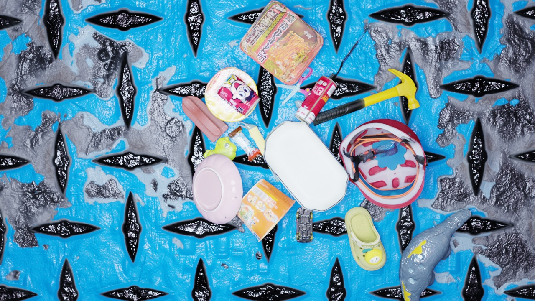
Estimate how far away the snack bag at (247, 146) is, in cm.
109.1
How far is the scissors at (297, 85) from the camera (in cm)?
108.1
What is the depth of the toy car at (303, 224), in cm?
110.3
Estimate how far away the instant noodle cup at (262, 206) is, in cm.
105.0
